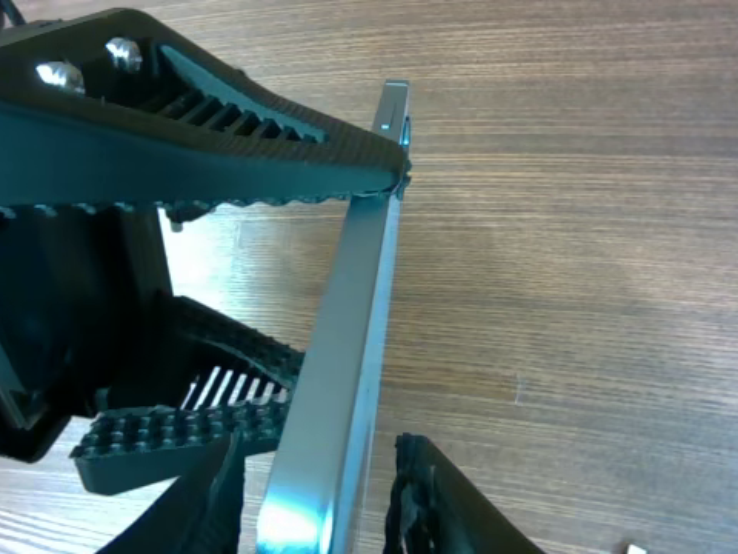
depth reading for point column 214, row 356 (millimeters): 162
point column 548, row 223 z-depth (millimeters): 326
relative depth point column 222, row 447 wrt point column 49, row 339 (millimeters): -33
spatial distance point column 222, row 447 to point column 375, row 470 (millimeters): 248
